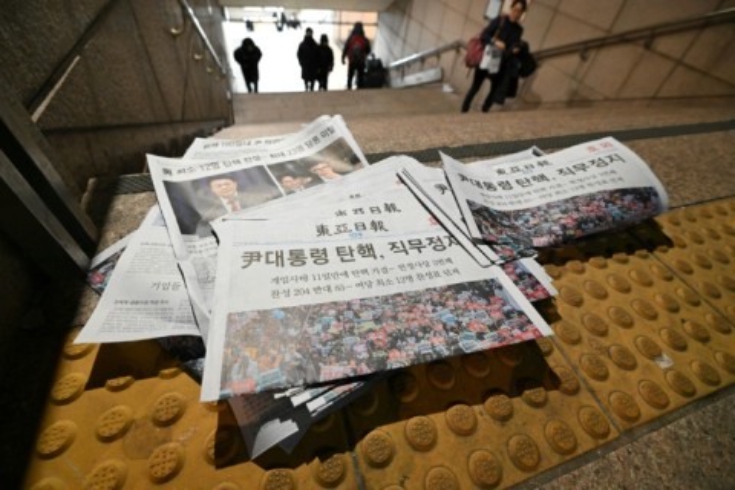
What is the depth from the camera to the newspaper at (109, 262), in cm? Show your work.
Edge pixels: (133, 231), (99, 294)
Real size across the line of sight ≈ 11.8 cm
Size in pixels = √((133 − 99)² + (294 − 231)²) = 72 px
Focal length ≈ 320 px
Distance from the camera = focal length × real size / size in pixels = 320 × 11.8 / 72 = 52.4 cm
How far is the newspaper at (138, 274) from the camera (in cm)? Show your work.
Edge pixels: (155, 205), (155, 339)
Real size across the line of sight ≈ 19.8 cm
Size in pixels = 339 − 205 = 134 px
Distance from the camera = focal length × real size / size in pixels = 320 × 19.8 / 134 = 47.3 cm
